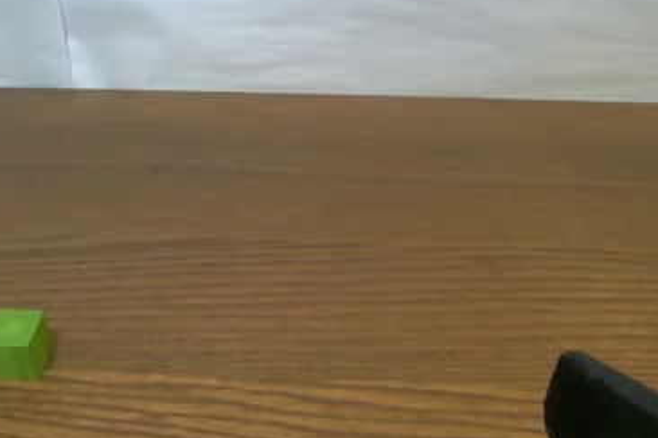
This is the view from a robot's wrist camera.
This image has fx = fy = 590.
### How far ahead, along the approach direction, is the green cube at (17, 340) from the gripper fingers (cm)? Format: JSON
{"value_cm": 15.3}

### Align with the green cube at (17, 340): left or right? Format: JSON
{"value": "left"}

